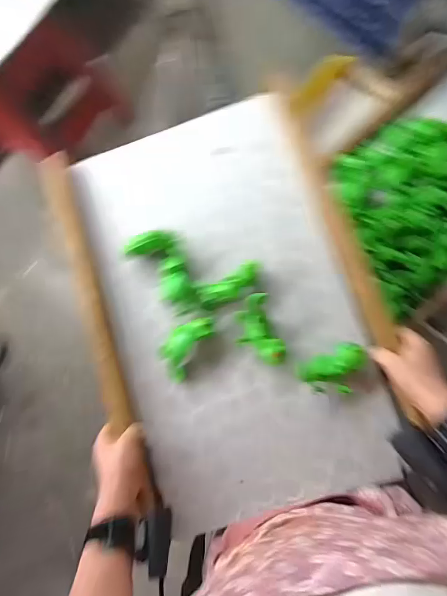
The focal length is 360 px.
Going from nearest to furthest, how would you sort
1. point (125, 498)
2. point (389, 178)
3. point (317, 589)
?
point (317, 589) → point (125, 498) → point (389, 178)

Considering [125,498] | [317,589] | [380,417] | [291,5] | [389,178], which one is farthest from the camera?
[291,5]

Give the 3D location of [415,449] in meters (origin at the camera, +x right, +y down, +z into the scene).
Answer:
(0.214, 0.168, 0.400)

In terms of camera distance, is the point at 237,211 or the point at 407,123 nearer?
the point at 237,211

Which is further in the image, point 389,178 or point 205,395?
point 389,178

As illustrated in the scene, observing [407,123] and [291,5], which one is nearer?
[407,123]

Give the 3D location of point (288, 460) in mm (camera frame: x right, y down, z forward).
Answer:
(91, 226, 499)

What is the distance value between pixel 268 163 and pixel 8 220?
1.078 metres

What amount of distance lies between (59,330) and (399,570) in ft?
4.560

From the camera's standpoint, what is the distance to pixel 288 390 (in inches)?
20.28

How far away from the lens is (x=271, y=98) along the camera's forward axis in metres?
0.554

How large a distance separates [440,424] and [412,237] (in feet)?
1.538

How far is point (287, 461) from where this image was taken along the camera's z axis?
49.9 centimetres

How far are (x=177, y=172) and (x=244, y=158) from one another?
0.108m

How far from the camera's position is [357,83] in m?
0.902

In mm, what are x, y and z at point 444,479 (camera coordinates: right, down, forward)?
(229, 188, 373)

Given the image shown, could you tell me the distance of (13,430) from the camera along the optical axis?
1.346 m

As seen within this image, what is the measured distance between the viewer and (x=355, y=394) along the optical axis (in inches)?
19.57

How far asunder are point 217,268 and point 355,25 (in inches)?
40.36

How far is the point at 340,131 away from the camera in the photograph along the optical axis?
0.950 metres

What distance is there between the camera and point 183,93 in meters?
0.695

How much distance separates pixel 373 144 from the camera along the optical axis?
817 mm

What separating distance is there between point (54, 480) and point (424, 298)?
1.478 m
